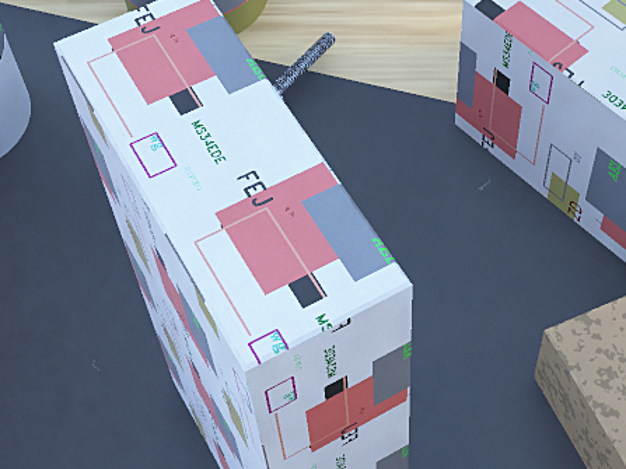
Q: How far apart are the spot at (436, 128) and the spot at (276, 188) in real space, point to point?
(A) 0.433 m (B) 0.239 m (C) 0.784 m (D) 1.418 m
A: B
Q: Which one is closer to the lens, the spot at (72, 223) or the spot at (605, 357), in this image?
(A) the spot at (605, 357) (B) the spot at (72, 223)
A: A
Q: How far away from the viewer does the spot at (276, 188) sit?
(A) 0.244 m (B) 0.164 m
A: A
